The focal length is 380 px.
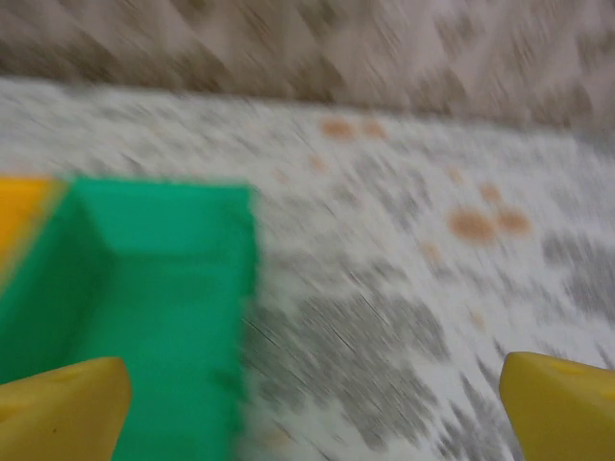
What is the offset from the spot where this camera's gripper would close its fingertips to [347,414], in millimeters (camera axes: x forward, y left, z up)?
(132, -21, -76)

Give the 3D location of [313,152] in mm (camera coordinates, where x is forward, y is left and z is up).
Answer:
(392, -4, 81)

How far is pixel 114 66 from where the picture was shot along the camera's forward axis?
461 mm

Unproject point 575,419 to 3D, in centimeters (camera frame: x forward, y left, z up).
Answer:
(6.9, -4.9, -3.5)

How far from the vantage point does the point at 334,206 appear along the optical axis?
341 mm

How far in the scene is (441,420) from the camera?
0.225m

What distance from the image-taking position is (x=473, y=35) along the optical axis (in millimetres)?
383

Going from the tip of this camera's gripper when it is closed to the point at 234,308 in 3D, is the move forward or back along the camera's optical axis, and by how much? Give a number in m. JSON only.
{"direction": "forward", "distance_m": 0.088}

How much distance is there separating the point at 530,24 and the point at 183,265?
15.82 inches

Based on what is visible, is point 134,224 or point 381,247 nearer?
point 134,224

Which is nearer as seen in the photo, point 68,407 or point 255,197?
point 68,407

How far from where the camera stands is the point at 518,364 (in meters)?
0.086

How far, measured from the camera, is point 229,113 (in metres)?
0.433

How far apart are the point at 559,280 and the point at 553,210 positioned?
85 mm

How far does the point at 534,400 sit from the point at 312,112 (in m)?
0.404

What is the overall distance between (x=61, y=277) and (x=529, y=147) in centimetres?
45.7

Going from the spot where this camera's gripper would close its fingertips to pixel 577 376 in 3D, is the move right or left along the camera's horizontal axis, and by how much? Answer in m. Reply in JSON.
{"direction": "right", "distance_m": 0.053}

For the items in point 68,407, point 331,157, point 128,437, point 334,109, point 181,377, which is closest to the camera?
point 68,407

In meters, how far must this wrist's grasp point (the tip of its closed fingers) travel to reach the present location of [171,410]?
0.166

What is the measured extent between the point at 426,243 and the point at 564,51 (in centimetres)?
26.4

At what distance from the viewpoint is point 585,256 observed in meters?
0.316

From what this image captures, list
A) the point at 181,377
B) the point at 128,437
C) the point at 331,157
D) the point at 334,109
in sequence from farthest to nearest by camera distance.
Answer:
the point at 334,109 → the point at 331,157 → the point at 181,377 → the point at 128,437

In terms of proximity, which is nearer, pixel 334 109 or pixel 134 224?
pixel 134 224

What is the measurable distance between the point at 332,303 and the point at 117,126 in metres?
0.310

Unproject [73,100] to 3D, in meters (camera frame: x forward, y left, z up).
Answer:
(0.437, 0.279, 0.153)

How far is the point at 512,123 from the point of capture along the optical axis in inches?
17.61

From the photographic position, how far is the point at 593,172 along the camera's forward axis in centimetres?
39.4
